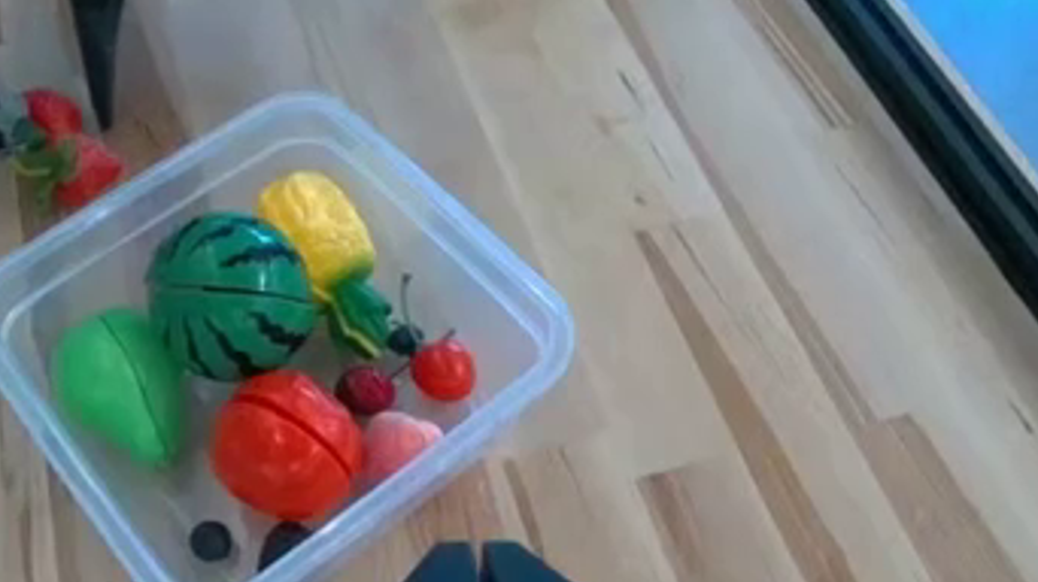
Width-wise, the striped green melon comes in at 5.9 cm.
